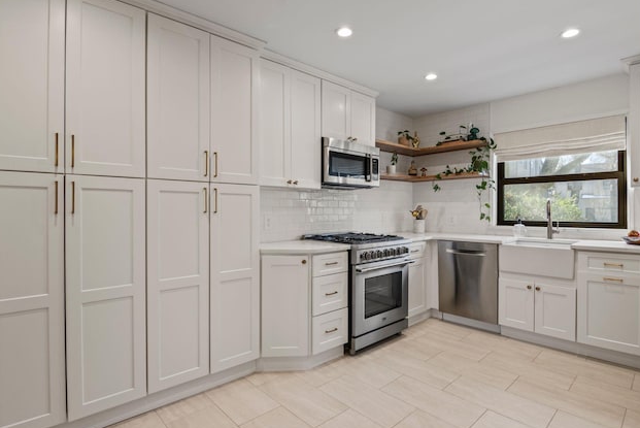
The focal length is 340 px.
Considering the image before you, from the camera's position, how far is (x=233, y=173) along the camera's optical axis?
98.4 inches

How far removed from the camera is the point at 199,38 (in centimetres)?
233

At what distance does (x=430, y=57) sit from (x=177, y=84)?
2.06 metres

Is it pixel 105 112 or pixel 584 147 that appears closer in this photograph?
pixel 105 112

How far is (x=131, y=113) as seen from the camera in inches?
80.7

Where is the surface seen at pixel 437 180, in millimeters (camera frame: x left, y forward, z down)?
(-1553, 4508, -434)

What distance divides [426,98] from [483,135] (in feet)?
2.86

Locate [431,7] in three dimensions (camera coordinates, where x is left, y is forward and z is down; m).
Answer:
(-0.72, 2.20, -1.33)

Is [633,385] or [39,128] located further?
[633,385]

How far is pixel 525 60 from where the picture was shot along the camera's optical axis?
297 centimetres

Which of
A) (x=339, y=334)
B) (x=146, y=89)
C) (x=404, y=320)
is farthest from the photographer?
(x=404, y=320)

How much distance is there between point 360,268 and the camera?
293 cm

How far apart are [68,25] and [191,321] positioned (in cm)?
185

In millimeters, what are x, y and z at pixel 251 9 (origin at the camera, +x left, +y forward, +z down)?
(438, 2204, -1311)

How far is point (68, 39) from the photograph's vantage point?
1842 millimetres

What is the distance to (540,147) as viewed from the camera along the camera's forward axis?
3.73 meters

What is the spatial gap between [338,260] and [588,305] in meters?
2.17

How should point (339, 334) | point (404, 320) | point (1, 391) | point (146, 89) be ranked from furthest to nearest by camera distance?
1. point (404, 320)
2. point (339, 334)
3. point (146, 89)
4. point (1, 391)

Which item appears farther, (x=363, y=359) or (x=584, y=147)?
(x=584, y=147)

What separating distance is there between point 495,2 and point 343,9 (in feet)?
3.11

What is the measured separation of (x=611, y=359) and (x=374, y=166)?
265 cm

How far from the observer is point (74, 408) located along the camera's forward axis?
1.85 meters

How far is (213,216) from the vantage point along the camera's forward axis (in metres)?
2.39
